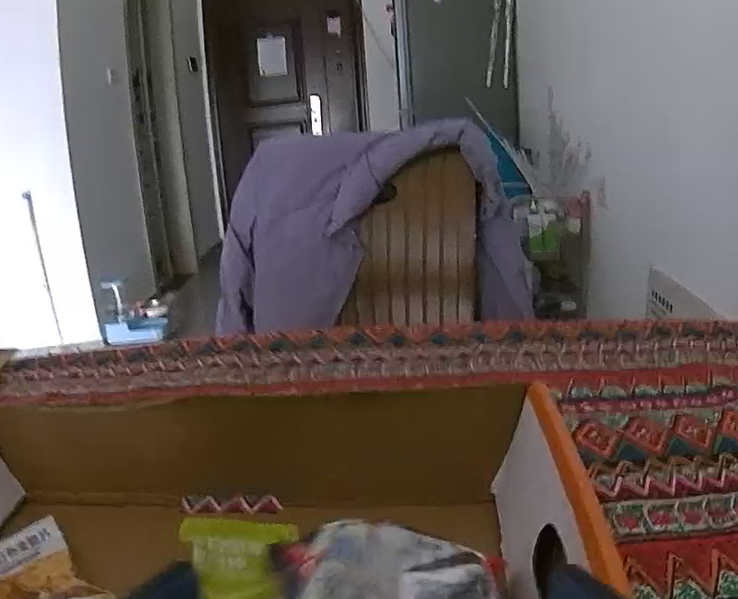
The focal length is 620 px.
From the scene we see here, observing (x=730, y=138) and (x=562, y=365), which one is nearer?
(x=562, y=365)

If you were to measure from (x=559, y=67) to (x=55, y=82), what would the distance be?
204.1cm

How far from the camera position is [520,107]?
2791 mm

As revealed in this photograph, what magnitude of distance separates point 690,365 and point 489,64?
262.4cm

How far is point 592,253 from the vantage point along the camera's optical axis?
73.98 inches

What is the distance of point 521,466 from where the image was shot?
0.272 meters

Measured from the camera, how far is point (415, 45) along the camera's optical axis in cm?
278.2

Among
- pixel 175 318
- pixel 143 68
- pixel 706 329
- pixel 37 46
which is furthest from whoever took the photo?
pixel 143 68

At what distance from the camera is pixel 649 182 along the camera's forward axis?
140.4 centimetres

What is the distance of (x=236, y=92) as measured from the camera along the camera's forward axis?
14.652 ft

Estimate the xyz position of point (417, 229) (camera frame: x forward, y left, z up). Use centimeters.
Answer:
(109.7, -8.5, 12.5)

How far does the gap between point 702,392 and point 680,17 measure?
3.503 ft

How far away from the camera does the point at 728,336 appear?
0.523 meters

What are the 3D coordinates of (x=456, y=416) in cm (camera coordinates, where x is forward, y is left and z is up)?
(29.6, -4.3, -5.7)

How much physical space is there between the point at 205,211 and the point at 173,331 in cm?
160.4

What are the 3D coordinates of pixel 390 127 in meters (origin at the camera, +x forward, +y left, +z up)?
(4.515, -0.155, 1.297)

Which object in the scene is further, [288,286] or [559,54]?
[559,54]

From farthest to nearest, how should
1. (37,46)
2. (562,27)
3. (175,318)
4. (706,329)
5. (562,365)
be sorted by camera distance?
(175,318) > (37,46) > (562,27) > (706,329) > (562,365)

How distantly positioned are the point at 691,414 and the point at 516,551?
8.32 inches

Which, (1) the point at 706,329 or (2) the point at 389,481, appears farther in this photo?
(1) the point at 706,329

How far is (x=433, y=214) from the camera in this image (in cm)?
109.1

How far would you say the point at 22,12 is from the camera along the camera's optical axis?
2.243 metres

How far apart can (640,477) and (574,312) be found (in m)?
1.729
